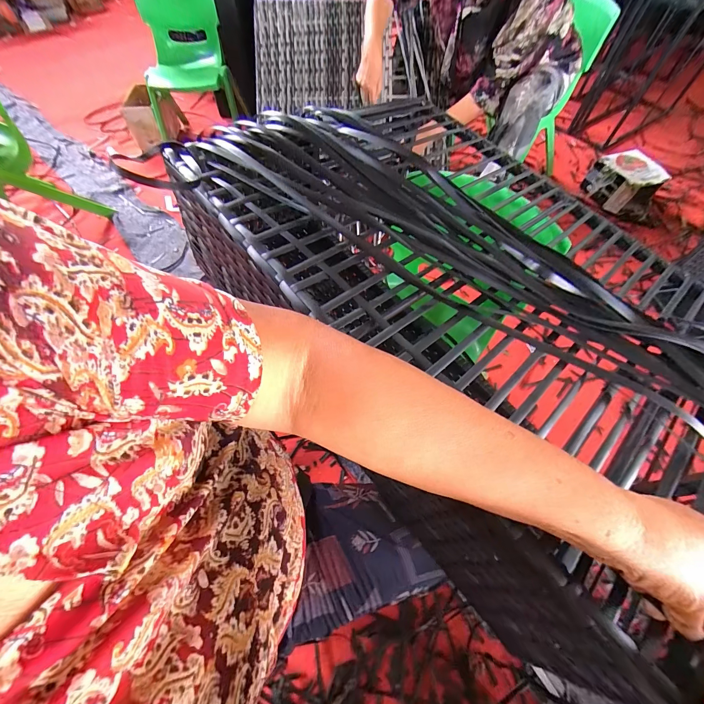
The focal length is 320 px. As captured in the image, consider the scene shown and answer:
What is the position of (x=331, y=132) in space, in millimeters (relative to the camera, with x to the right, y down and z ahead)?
(-28, -297, 434)

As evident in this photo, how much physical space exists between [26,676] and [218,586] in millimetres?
108

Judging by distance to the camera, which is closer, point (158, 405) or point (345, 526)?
point (158, 405)

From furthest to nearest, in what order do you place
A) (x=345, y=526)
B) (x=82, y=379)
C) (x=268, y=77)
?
(x=268, y=77) > (x=345, y=526) > (x=82, y=379)

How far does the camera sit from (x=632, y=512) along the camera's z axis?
0.19 meters

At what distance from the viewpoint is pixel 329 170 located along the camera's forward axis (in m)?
0.39

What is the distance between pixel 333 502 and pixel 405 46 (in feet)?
4.41

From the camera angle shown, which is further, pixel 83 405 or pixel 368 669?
pixel 368 669

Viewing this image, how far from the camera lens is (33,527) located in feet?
0.42

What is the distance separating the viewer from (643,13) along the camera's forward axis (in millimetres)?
1410

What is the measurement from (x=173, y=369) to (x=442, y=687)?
0.80 metres

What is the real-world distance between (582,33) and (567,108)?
0.90 metres

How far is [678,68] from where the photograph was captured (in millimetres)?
1651

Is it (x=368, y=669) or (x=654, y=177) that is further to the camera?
(x=654, y=177)

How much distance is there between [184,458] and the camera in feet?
0.71

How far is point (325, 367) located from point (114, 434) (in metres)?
0.12

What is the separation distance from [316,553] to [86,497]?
0.31 m

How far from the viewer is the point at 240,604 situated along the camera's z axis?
0.22m

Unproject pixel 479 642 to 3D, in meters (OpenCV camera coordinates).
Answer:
(0.246, 0.561, 0.620)

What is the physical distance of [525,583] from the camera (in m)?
0.25

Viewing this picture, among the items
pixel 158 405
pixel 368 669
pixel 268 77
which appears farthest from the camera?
pixel 268 77

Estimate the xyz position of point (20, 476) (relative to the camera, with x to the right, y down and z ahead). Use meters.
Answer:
(-0.126, 0.047, 0.122)

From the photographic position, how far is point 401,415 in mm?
194
